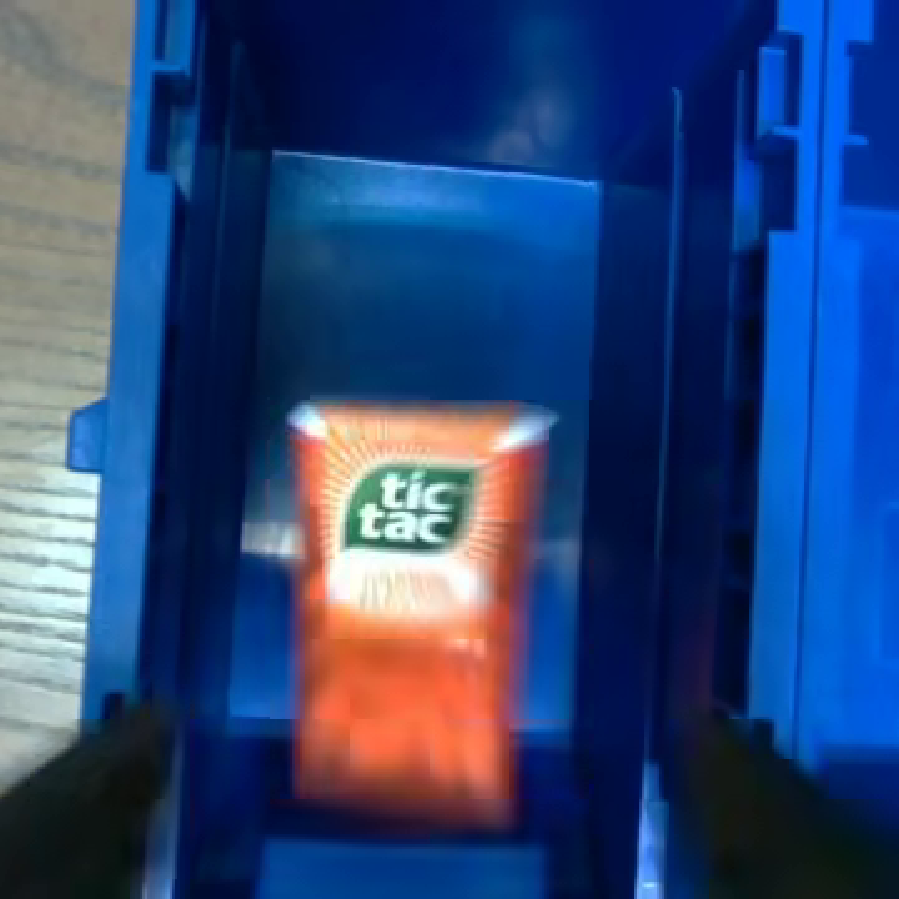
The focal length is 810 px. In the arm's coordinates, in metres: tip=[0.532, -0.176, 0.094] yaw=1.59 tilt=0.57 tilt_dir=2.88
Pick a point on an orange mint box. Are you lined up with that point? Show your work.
Orange mint box: pixel (410, 615)
Where the gripper would land: (382, 668)
Error right in the image ≈ 0.004 m
Error up in the image ≈ 0.010 m
Image right, in the arm's axes = (cos(yaw), sin(yaw)) = (cos(1.59), sin(1.59)) = (-0.019, 1.000)
Image up, in the arm's axes = (-sin(yaw), cos(yaw)) = (-1.000, -0.019)
Move = error right × image right + error up × image up = 0.004 × (-0.019, 1.000) + 0.010 × (-1.000, -0.019) = (-0.010, 0.004) m
New position = tip + move = (0.532, -0.176) + (-0.010, 0.004) = (0.522, -0.172) m
Distance to move = √((-0.010)² + 0.004²) = 0.011 m
Lined up (within 0.02 m)? 0.011 < 0.02, so yes
